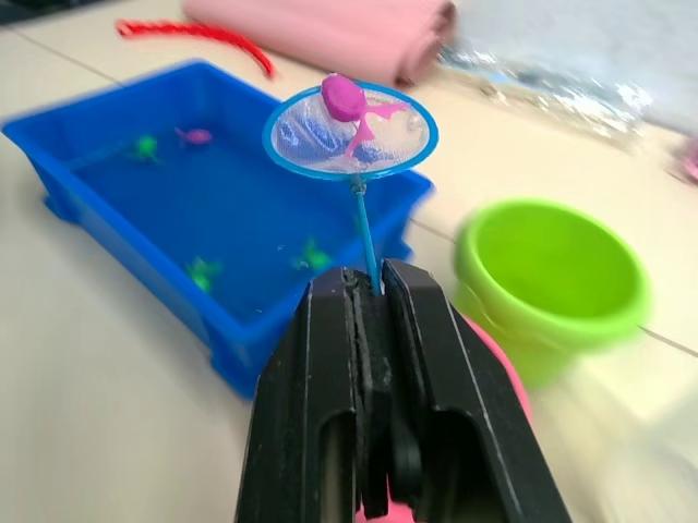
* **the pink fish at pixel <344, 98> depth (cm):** 18.0
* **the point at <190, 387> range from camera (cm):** 28.2
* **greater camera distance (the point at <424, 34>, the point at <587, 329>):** point at <424, 34>
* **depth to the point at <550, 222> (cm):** 28.4
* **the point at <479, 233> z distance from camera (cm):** 26.9
